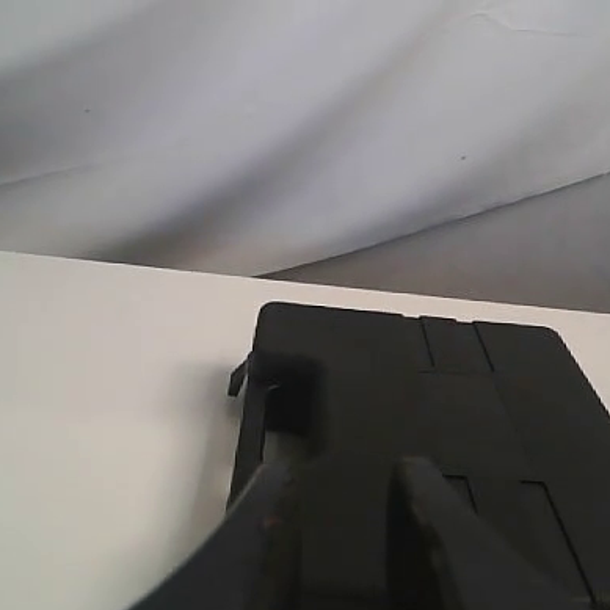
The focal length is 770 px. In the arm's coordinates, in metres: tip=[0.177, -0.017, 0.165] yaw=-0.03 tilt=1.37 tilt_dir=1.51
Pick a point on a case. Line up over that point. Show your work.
Case: at (497, 457)
Going straight down, the gripper lands: below the picture
Error right in the picture ≈ 0.096 m
Error up in the picture ≈ 0.206 m
Picture right, in the arm's axes = (cos(yaw), sin(yaw)) = (cos(-0.03), sin(-0.03)) = (1.000, -0.030)
Picture up, in the arm's axes = (-sin(yaw), cos(yaw)) = (0.030, 1.000)
Move = error right × picture right + error up × picture up = 0.096 × (1.000, -0.030) + 0.206 × (0.030, 1.000) = (0.102, 0.203) m
Target = tip + move = (0.177, -0.017) + (0.102, 0.203) = (0.279, 0.186) m
Length of the move = √(0.102² + 0.203²) = 0.227 m
Lined up to begin with (within 0.02 m)? 0.227 ≥ 0.02, so no
